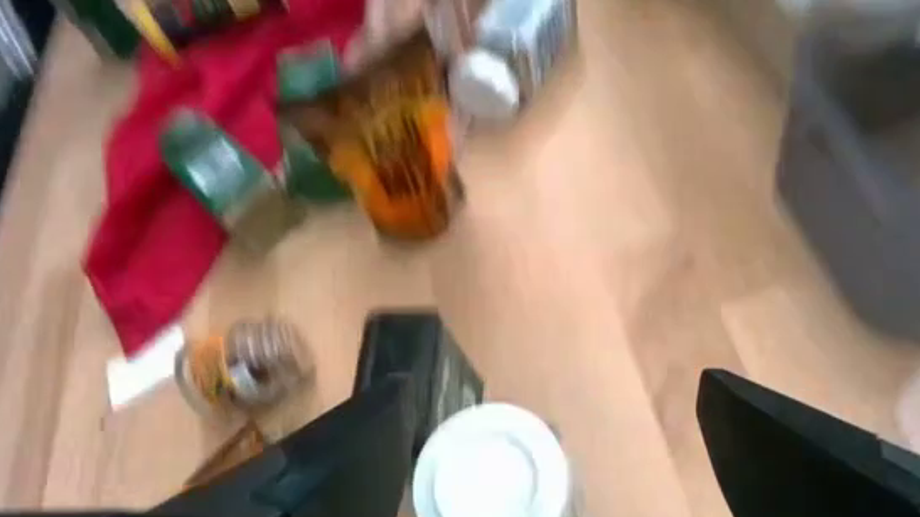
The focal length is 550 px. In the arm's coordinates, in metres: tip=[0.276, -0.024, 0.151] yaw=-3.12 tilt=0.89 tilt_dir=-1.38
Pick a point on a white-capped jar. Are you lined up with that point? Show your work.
White-capped jar: at (484, 477)
Going straight down, the gripper lands at: (603, 514)
Error right in the picture ≈ -0.027 m
Error up in the picture ≈ -0.005 m (measured parallel to the ground, though from here the point appears above the landing spot)
Picture right, in the arm's axes = (cos(yaw), sin(yaw)) = (cos(-3.12), sin(-3.12)) = (-1.000, -0.022)
Picture up, in the arm's axes = (-sin(yaw), cos(yaw)) = (0.022, -1.000)
Move = error right × picture right + error up × picture up = -0.027 × (-1.000, -0.022) + (-0.005) × (0.022, -1.000) = (0.027, 0.006) m
Target = tip + move = (0.276, -0.024) + (0.027, 0.006) = (0.303, -0.018) m
Length of the move = √(0.027² + 0.006²) = 0.028 m
Lined up (within 0.02 m)? 0.028 ≥ 0.02, so no
